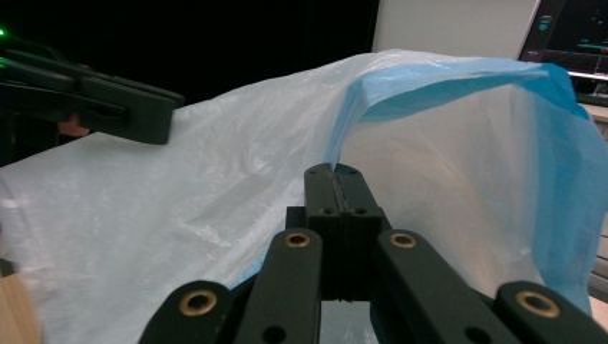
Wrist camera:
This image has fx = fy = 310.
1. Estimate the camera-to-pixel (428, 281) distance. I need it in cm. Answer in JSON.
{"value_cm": 5.8}
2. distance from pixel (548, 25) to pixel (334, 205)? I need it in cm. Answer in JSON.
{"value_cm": 179.9}
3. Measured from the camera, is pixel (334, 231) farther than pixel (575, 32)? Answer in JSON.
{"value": false}
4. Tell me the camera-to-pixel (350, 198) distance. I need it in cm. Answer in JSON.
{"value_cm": 8.8}
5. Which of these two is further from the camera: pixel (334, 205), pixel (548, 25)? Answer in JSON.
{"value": "pixel (548, 25)"}
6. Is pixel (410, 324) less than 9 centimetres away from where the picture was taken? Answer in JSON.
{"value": true}
